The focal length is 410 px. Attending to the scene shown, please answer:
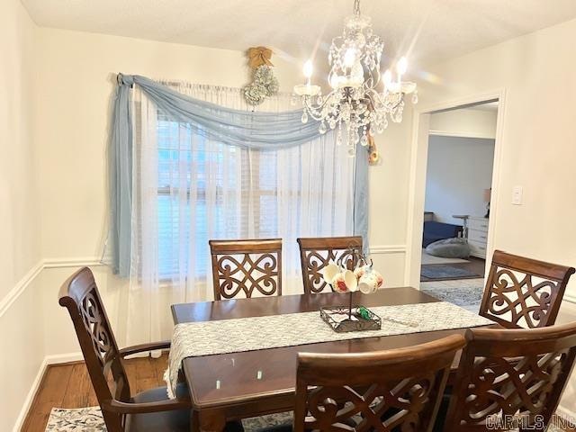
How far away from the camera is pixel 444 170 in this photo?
863 cm

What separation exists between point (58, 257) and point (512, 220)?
3222 millimetres

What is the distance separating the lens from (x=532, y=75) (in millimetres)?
2660

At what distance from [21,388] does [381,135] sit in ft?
10.8

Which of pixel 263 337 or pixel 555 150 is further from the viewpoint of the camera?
pixel 555 150

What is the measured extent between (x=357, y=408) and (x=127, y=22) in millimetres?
2688

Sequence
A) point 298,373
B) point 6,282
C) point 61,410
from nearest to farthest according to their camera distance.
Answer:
point 298,373 < point 6,282 < point 61,410

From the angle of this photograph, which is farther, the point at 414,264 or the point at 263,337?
the point at 414,264

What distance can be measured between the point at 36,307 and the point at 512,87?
3.55 m

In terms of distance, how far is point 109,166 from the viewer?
302cm

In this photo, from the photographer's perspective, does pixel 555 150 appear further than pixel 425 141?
No

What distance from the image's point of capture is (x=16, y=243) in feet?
7.36

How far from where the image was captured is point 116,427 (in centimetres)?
143

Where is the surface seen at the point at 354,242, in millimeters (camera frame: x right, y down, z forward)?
(432, 174, 2678)

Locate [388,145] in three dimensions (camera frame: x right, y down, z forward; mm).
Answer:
(936, -659, 3822)

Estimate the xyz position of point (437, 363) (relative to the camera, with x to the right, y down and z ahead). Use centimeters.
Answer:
(40, 39, 109)

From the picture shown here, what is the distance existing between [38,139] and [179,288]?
4.80ft

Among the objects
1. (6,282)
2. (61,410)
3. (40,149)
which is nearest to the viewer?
(6,282)

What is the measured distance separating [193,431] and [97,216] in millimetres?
2098

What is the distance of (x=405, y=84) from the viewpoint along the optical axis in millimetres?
2076

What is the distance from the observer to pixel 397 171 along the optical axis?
3875 mm

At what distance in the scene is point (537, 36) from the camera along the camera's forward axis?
8.63ft

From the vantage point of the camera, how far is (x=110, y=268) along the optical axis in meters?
3.09
